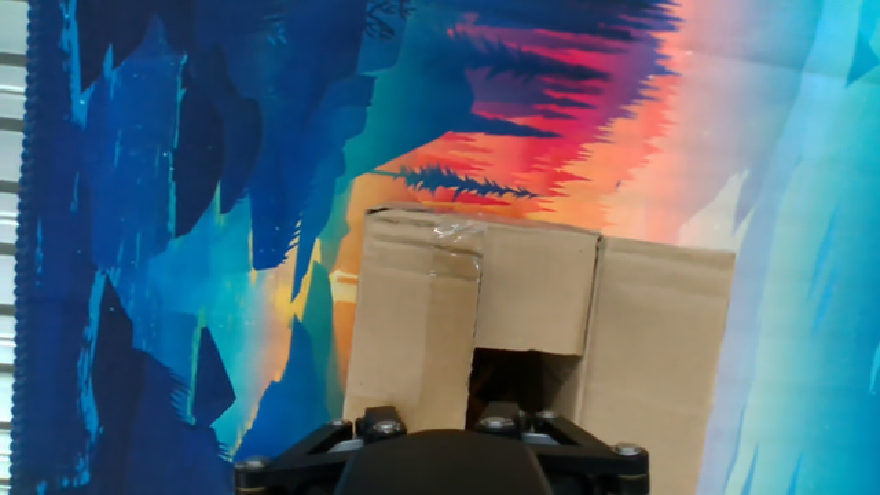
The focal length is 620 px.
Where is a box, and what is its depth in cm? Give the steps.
Pixel: (579, 315)
Edges: (356, 317), (713, 376)
Size in pixels = sqrt((713 - 356)^2 + (376 - 317)^2) = 362 px
Actual size: about 15.7 cm
Depth = focal length * actual size / size in pixels = 620 * 15.7 / 362 = 26.9 cm
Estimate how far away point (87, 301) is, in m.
0.41
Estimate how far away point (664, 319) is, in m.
0.28
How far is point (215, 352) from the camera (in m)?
0.42
